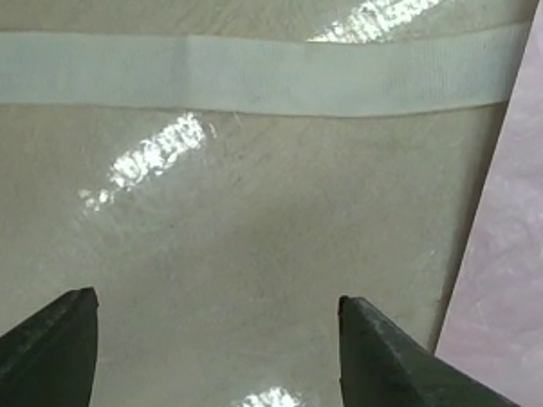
Q1. Work out how far the spot at (x=386, y=272) is from the camera's viewpoint. Give it in metres. Answer in a sentence.
A1. Its depth is about 0.245 m.

Q2. From the viewpoint of this shot, is the spot at (x=520, y=26) under 0.37 m away? Answer yes or no.
A2. yes

Q3. Which of the spot at (x=152, y=271) and the spot at (x=385, y=359) is at the greater distance from the camera? Answer in a sentence.
A3. The spot at (x=152, y=271) sits farther back.

Q4. distance from the spot at (x=349, y=101) to the spot at (x=520, y=26) (metres)? Answer in a sentence.
A4. They're about 0.062 m apart.

Q5. Calculate the distance from the spot at (x=386, y=272) to the spot at (x=152, y=271). Give it in metres. Tell me briefly.
A5. About 0.082 m, straight-line.

